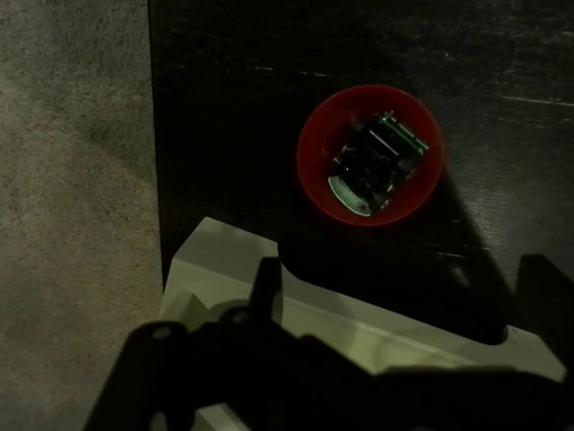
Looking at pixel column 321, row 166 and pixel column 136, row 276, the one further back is pixel column 136, row 276.
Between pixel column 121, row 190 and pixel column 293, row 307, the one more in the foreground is pixel column 293, row 307.
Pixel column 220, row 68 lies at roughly 15.4 inches from the camera.
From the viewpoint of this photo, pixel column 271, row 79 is 15.2 inches away.
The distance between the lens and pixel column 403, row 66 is 14.3 inches.
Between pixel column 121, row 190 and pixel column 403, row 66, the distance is 29.8 inches.
